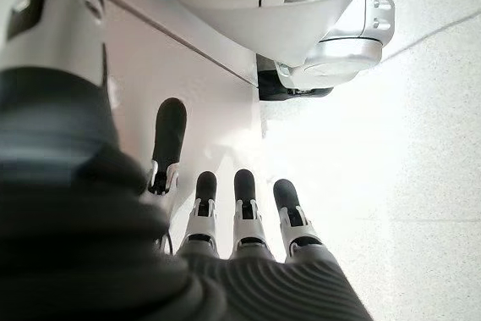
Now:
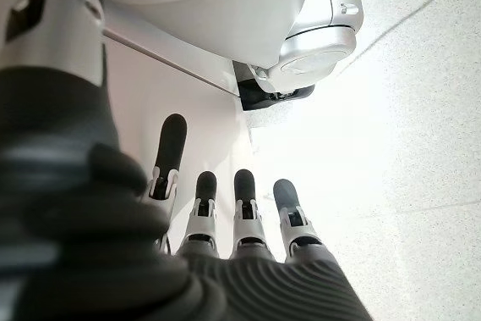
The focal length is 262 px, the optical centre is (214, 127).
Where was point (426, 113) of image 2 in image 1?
[440, 127]
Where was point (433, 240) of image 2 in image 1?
[424, 250]
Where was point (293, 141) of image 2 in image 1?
[303, 138]
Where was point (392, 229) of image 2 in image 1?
[386, 234]
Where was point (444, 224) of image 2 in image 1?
[438, 237]
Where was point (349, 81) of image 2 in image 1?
[369, 86]
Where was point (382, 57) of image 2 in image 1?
[406, 66]
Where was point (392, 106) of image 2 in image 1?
[408, 116]
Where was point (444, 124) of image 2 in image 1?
[456, 141]
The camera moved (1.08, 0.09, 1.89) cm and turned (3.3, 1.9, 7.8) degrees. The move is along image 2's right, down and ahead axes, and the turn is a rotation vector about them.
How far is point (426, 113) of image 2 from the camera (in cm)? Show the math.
Same point in image 1: (440, 127)
Lens distortion: too large to triangulate
Depth by eye: about 58.1 cm
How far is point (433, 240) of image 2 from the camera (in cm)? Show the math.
Same point in image 1: (424, 250)
Lens distortion: too large to triangulate
Depth by eye: about 56.7 cm
